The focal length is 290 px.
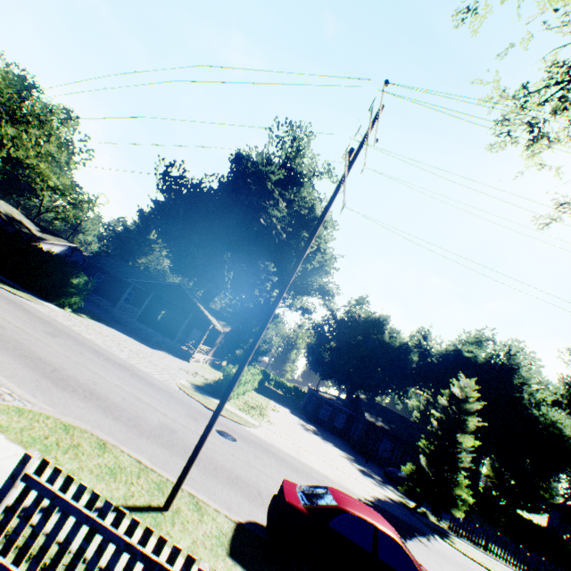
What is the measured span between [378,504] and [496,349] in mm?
33858

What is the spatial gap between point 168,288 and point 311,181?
22.2 meters

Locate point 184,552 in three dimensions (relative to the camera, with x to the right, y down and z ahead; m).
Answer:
(-1.77, 4.67, 4.99)

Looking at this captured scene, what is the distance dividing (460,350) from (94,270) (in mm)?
51814

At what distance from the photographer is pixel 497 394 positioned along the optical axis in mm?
35250

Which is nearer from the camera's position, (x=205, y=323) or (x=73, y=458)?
(x=73, y=458)

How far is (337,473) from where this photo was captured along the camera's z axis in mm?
16438

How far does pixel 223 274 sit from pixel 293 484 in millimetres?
26536

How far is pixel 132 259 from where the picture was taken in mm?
50156

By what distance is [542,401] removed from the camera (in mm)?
58031

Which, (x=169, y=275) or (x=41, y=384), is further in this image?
(x=169, y=275)

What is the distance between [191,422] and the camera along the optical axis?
12031 millimetres

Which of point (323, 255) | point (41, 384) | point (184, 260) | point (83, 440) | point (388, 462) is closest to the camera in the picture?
point (83, 440)

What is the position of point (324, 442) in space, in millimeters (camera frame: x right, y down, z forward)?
(3428, 13831, 25219)

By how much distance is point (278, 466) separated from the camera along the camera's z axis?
1241 cm

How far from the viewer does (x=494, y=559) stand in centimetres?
1590

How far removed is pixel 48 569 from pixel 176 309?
34.2m

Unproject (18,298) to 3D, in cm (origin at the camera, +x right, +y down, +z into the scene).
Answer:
(-1620, 78, 1731)

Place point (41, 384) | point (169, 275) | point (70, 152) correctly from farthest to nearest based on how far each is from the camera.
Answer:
point (70, 152), point (169, 275), point (41, 384)

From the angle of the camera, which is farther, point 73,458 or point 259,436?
point 259,436

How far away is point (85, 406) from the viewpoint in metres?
8.48

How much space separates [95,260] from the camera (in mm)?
36594

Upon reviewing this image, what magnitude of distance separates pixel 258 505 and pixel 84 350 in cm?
1126
